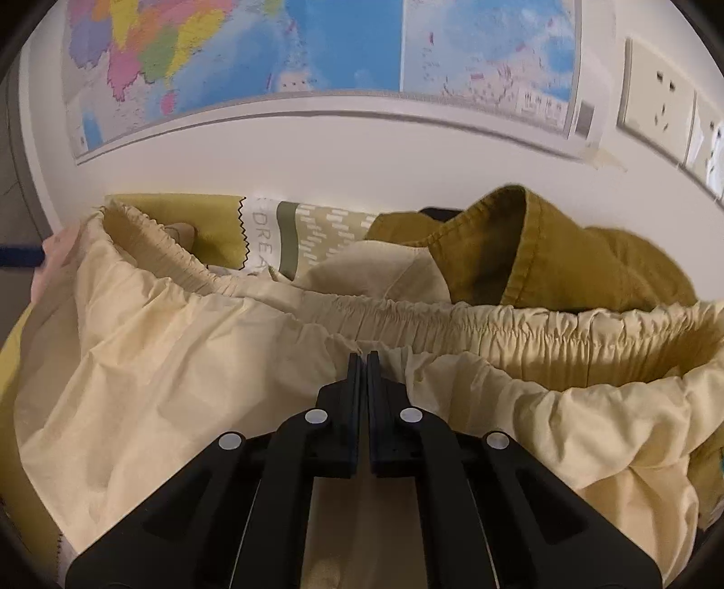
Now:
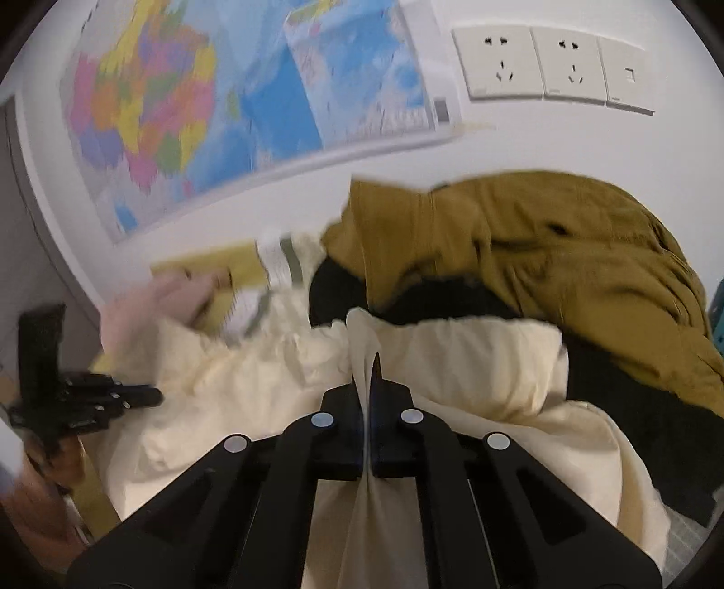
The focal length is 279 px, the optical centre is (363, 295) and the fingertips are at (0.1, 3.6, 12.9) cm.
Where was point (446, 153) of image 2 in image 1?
[567, 173]
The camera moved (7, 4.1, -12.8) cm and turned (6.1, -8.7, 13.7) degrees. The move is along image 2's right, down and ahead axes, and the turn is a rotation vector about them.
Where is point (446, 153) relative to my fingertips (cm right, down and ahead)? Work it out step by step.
In image 1: (567, 173)
Lens distortion: too large to triangulate
Estimated depth ≈ 28.3 cm
Right of the camera ≈ 9.6 cm
Down from the camera ≈ -16.4 cm
Offset = (right, down, depth) - fingertips = (9.6, -16.4, 28.3) - (0.1, 3.6, 12.9) = (9.5, -20.0, 15.4) cm
If I closed now, would that point be between the fingertips? no
